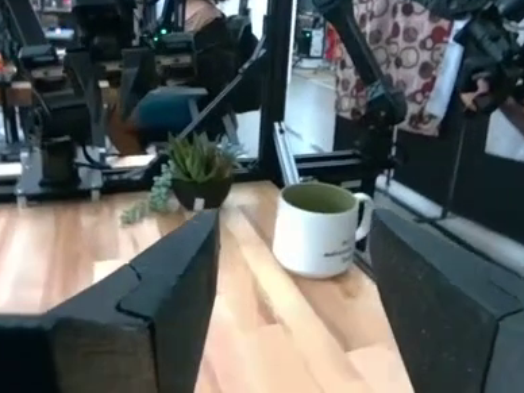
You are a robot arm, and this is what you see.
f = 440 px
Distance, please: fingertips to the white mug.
15.8 inches
